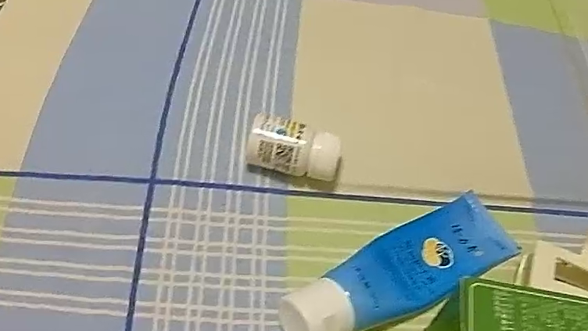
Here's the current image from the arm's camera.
Which is shorter in length in real life, the white pill bottle or the blue tube?
Answer:
the white pill bottle
When the white pill bottle is moved to the blue tube, is the motion up or down in the image?
Answer:
down
Tell me: right or left, which way does the blue tube have to move to be centred across the width of the photo?
Answer:
left
Horizontally, relative to the blue tube, is the white pill bottle left or right in the picture?
Answer:
left
